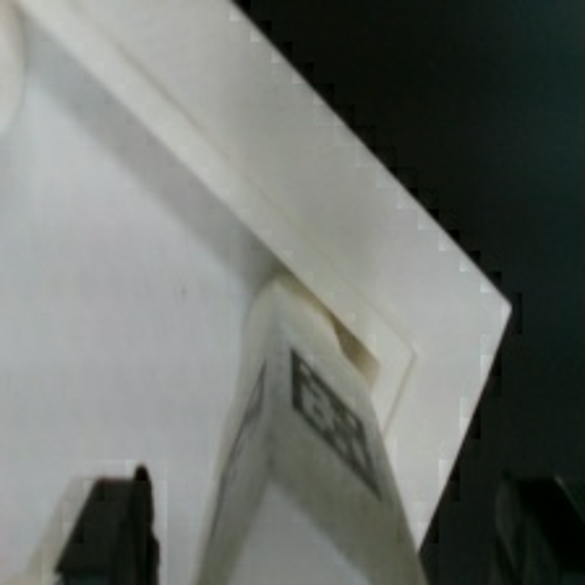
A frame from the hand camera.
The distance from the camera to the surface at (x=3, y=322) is 142 millimetres.
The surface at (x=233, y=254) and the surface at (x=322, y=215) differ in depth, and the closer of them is the surface at (x=322, y=215).
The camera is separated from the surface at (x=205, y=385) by 147 millimetres.
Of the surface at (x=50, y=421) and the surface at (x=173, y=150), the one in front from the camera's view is the surface at (x=173, y=150).
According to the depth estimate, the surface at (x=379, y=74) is 136 millimetres from the camera.
